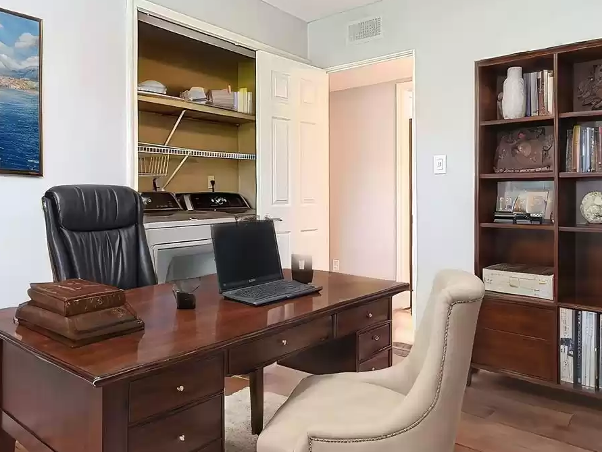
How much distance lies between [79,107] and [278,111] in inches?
60.3

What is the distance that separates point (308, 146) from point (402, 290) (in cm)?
224

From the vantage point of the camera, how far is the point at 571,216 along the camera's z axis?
3091 millimetres

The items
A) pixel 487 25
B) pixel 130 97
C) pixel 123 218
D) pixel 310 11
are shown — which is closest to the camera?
pixel 123 218

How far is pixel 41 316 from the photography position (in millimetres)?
1289

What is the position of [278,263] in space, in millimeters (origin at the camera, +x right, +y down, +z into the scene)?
(-97, 145, 2022)

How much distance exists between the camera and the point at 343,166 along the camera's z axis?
5.45m

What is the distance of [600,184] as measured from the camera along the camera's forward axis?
9.99 ft

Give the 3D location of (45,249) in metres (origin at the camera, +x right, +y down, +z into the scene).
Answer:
(-1.32, 0.12, 2.48)

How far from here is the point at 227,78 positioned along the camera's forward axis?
13.3 ft

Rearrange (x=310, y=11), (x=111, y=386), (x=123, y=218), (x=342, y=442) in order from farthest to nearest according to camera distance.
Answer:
(x=310, y=11)
(x=123, y=218)
(x=342, y=442)
(x=111, y=386)

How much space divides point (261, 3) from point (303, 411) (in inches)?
124

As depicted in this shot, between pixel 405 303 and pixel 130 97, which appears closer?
pixel 130 97

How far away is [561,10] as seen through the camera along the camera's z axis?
3092 millimetres

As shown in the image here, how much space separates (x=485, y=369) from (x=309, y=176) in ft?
6.13

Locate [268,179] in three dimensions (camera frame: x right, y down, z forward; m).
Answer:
(-0.25, -0.35, 3.64)

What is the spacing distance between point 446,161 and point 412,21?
3.51ft

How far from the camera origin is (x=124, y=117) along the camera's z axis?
9.20 feet

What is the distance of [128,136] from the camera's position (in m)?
2.81

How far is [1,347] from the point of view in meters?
1.39

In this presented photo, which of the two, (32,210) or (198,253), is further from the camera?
(198,253)

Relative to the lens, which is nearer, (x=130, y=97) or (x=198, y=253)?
(x=130, y=97)

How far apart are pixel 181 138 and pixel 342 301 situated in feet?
7.70
